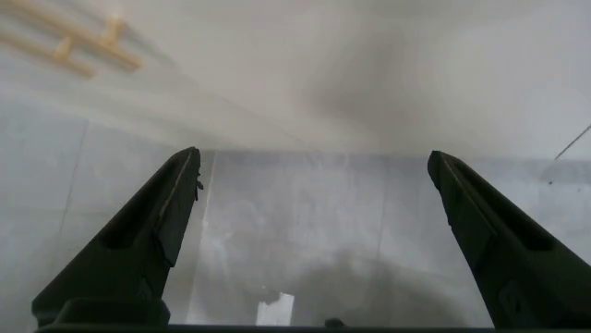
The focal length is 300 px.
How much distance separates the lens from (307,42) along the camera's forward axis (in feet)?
0.806

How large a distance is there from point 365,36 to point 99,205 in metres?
0.725

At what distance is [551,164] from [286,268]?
61.1 cm

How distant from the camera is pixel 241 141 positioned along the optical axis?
671 millimetres

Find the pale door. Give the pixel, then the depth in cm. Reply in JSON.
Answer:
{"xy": [369, 74], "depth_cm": 28.6}

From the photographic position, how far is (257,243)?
869mm

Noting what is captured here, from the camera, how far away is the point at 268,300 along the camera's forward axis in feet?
2.666

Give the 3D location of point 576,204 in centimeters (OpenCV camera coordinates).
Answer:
(48.5, 6.6, 51.7)

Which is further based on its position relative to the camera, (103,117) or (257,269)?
(257,269)

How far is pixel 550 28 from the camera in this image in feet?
0.629

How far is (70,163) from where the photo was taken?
62.8cm

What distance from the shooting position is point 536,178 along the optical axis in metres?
0.552

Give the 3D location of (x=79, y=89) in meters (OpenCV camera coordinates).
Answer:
(-0.324, -0.117, 0.456)

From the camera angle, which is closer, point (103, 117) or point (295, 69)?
point (295, 69)

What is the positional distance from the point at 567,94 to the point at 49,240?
863mm

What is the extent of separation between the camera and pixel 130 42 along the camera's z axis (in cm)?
28.1

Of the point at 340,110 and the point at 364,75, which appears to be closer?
the point at 364,75

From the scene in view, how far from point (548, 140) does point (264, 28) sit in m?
0.395
